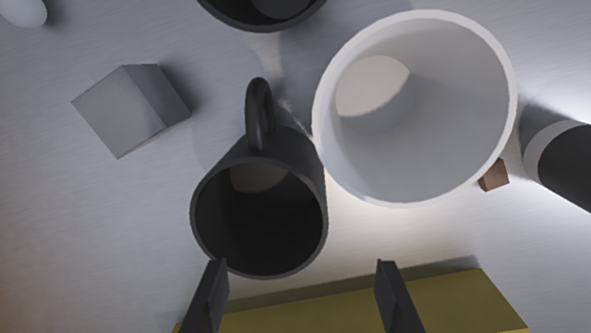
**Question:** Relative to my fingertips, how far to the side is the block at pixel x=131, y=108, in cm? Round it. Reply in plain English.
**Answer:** The side offset from the fingertips to the block at pixel x=131, y=108 works out to 10 centimetres left.

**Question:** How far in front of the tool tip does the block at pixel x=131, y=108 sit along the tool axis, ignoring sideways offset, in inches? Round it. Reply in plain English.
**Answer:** For the fingertips to be even with the block at pixel x=131, y=108, the arm must advance 3 inches.

